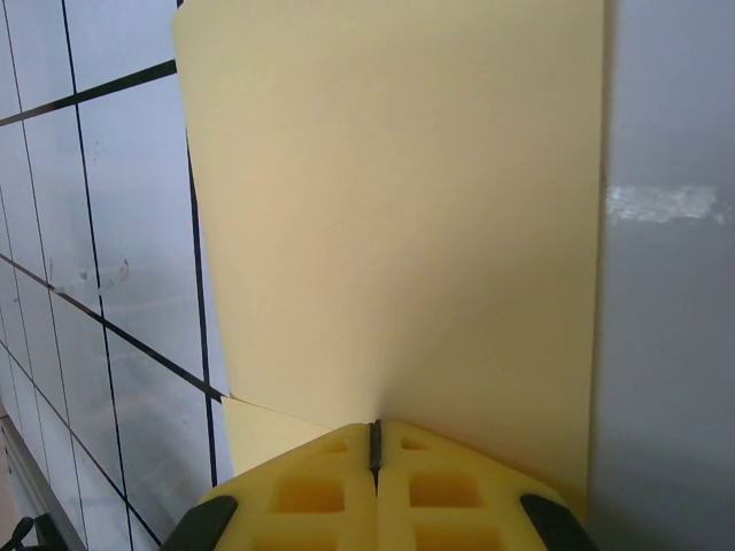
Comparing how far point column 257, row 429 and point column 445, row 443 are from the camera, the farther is point column 257, row 429.
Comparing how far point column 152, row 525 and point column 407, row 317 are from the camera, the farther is point column 152, row 525.
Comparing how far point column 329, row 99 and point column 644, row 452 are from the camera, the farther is point column 329, row 99.
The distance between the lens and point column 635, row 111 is 6 cm.
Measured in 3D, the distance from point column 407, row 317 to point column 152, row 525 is 20 cm.
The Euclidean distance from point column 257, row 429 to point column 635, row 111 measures 12 cm.
